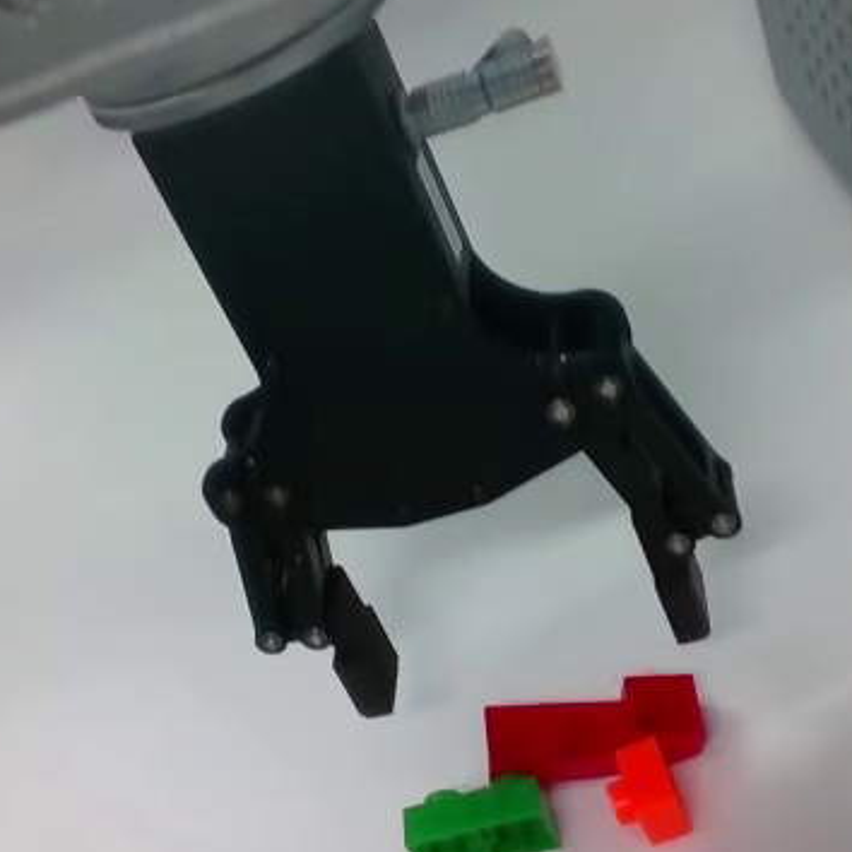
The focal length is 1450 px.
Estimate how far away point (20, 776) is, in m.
0.381
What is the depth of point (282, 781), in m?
0.351
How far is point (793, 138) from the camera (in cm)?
44.1
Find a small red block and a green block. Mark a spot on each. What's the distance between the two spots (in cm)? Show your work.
Small red block: pixel (665, 703), depth ≈ 32.2 cm
Green block: pixel (494, 824), depth ≈ 30.7 cm
Difference across the image ≈ 4.4 cm
Depth difference = 32.2 − 30.7 = 1.5 cm
Straight-line distance = √(difference across the image² + depth difference²) = √(4.4² + 1.5²) = 4.6 cm
